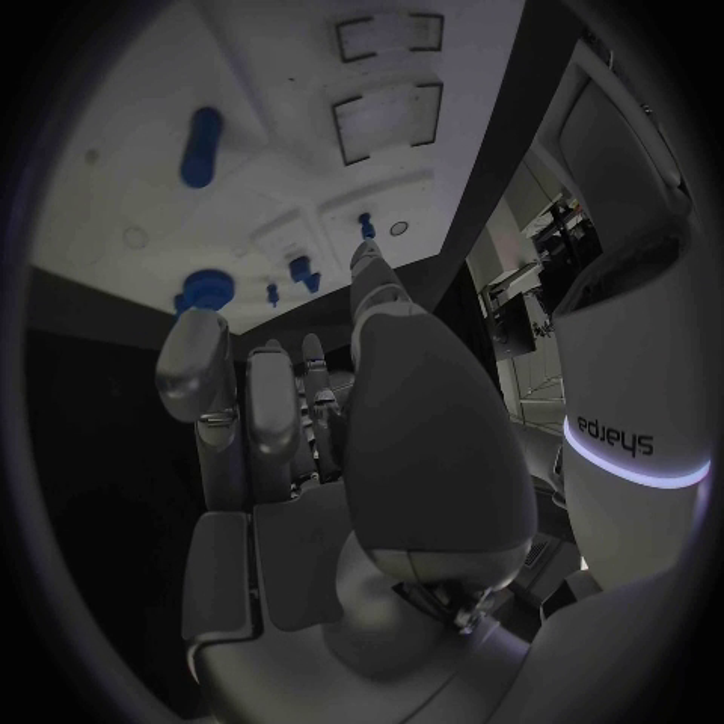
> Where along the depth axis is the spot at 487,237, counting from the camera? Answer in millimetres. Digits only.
1188
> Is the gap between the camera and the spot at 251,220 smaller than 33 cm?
Yep.
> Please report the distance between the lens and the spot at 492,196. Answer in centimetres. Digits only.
19.4
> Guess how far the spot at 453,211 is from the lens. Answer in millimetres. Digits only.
214
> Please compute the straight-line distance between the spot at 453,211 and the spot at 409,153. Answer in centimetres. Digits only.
11.8
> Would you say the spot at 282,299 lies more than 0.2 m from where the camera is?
Yep.
